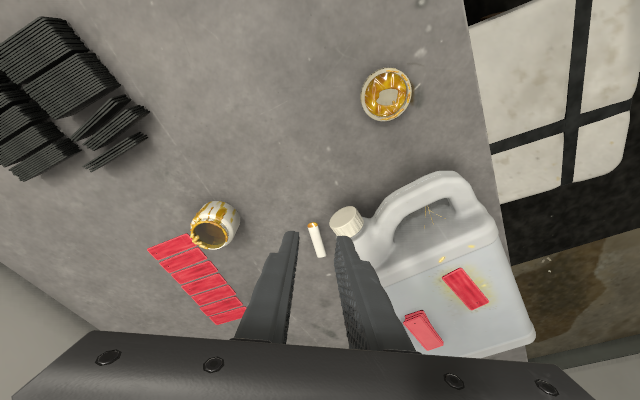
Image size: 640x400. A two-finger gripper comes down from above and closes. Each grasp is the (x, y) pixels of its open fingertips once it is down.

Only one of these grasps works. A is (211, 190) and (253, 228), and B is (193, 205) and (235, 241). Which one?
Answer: B

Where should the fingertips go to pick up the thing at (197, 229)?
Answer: [[190, 209], [242, 235]]

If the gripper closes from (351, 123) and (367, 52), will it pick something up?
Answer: No

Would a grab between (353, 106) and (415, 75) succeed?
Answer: Yes

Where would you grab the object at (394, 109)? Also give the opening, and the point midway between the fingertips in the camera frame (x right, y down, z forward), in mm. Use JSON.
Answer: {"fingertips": [[363, 123], [407, 61]], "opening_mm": 83, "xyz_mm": [78, -128, 319]}

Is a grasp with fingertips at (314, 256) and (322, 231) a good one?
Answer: No

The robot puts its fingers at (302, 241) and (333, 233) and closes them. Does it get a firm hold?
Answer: Yes

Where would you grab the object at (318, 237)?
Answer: [[306, 240], [329, 236]]

